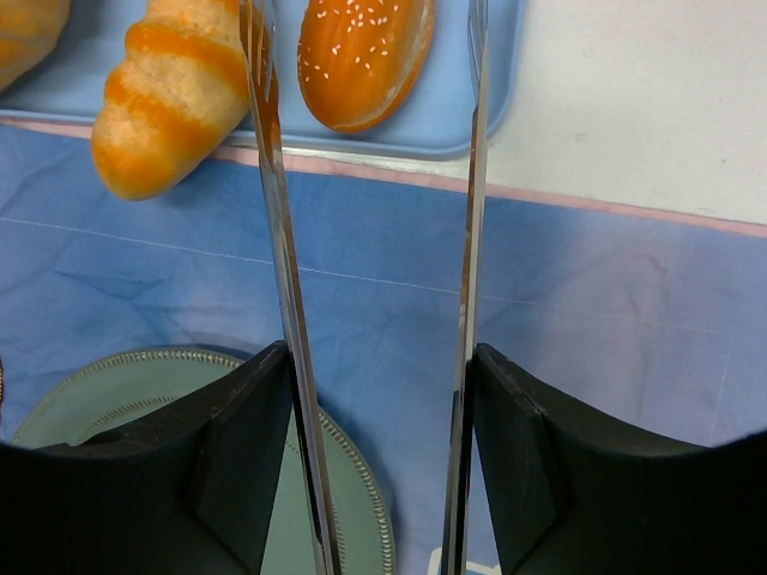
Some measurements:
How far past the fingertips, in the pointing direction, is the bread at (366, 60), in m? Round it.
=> 0.11 m
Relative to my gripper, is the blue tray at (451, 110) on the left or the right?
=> right
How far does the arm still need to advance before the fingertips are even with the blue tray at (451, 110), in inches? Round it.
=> 5 in
